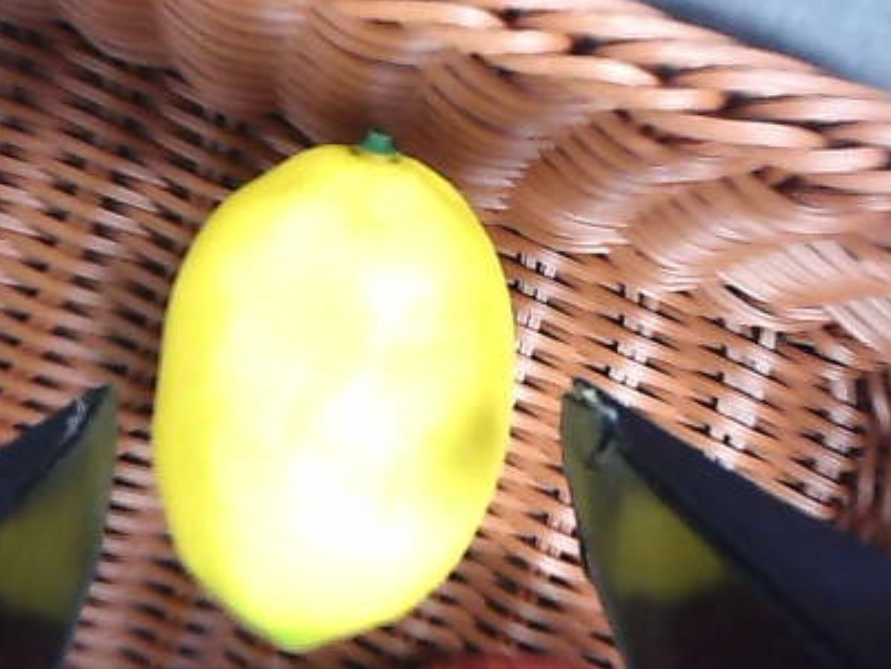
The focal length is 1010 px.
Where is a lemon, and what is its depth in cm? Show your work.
Position in the image: (329, 394)
Opposite edges: (304, 649), (365, 141)
Size in pixels = sqrt((365 - 304)**2 + (649 - 141)**2) = 512 px
Actual size ~ 7.7 cm
Depth = focal length * actual size / size in pixels = 1010 * 7.7 / 512 = 15.2 cm
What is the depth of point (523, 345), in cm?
19.9
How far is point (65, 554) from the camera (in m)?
0.110
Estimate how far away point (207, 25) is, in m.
0.160
